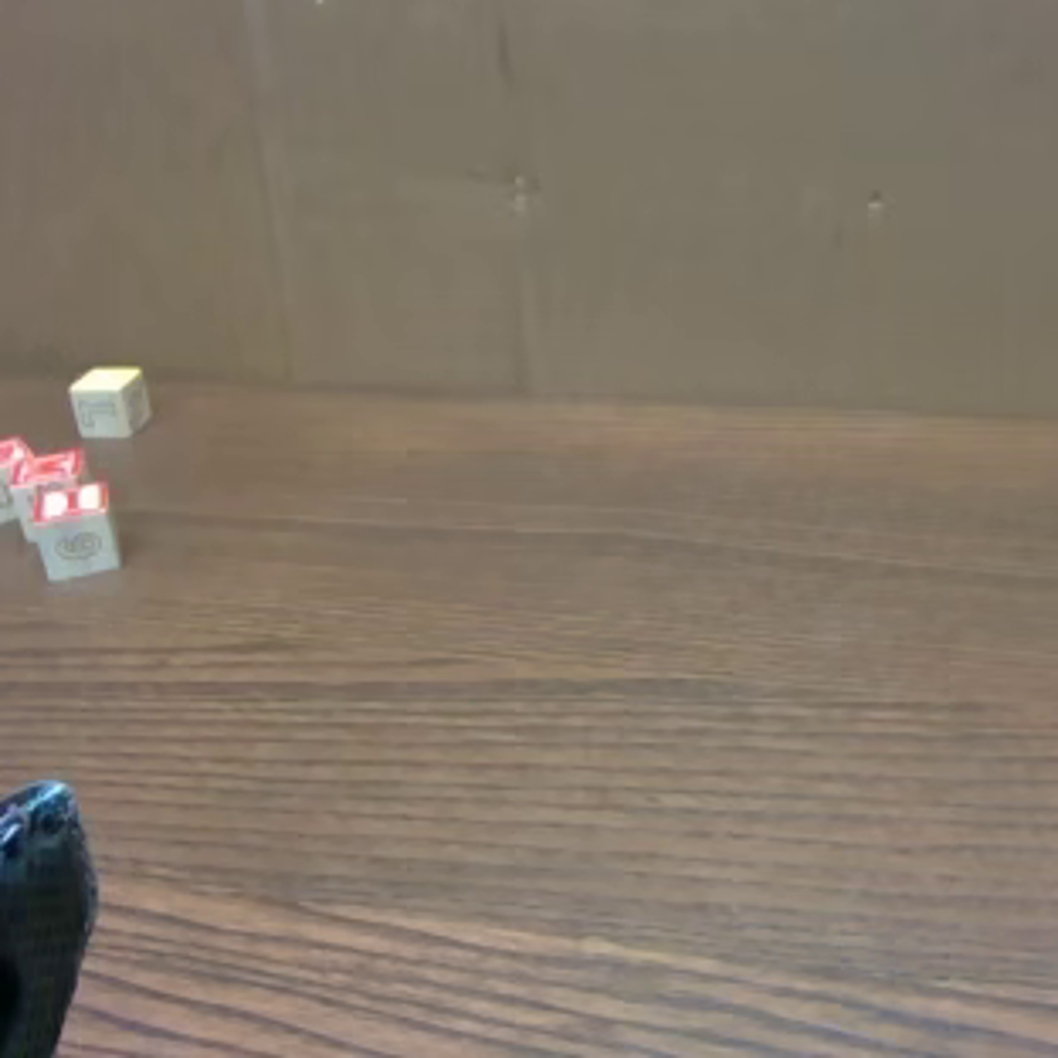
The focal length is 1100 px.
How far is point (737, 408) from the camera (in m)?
0.633
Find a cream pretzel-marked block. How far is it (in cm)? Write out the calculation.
Pixel: (76, 537)
Edges: (69, 489), (82, 573)
Apparent size = √((82 − 69)² + (573 − 489)²) = 85 px
Real size ≈ 3.7 cm
Depth = focal length × real size ÷ apparent size = 1100 × 3.7 ÷ 85 = 47.9 cm
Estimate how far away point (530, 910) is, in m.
0.317
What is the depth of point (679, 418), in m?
0.625
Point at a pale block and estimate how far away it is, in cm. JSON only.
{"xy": [55, 469], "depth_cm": 51.2}
